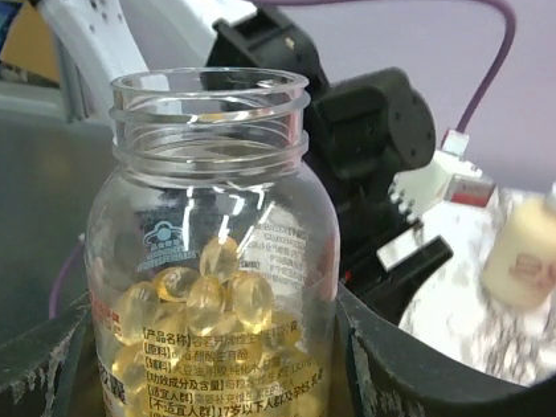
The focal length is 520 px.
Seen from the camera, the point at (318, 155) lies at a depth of 15.2 inches.
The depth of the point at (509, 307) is 24.7 inches.
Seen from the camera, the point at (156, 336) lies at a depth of 3.4 inches.
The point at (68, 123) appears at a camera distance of 33.0 inches.
